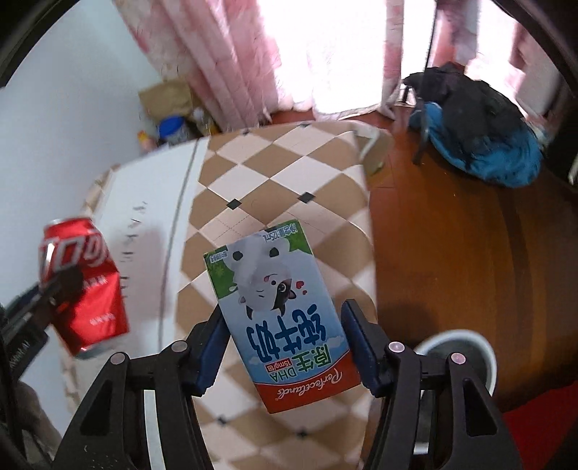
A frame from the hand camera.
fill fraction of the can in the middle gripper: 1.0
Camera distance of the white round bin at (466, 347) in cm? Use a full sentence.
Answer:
Along the camera's viewing axis, the white round bin at (466, 347) is 29.1 centimeters out.
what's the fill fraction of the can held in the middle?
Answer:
the can's fill fraction is 1.0.
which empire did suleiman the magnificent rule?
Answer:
the ottoman empire
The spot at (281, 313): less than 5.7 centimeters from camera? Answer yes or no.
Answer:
no
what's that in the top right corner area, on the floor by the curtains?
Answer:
it's a blue bag or bin liner with something black bundled on top.
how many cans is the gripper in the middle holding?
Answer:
just one
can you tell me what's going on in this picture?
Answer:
a black gripper is holding a colourful drink can with a cartoon cow on it above a table with a checked covering, while another gripper on the left holds something red, with a wooden floor and pink curtains behind.
